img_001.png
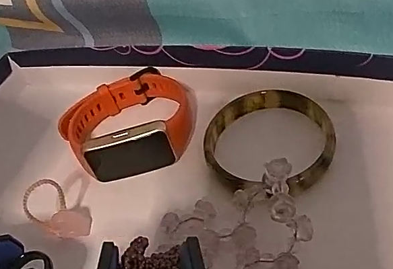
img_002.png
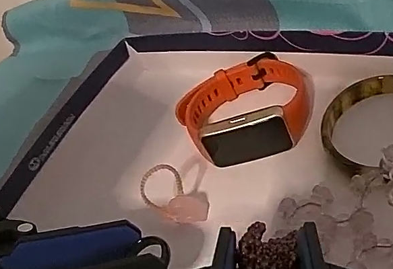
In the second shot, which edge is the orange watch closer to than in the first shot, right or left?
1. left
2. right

2.

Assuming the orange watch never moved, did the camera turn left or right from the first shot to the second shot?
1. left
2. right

1.

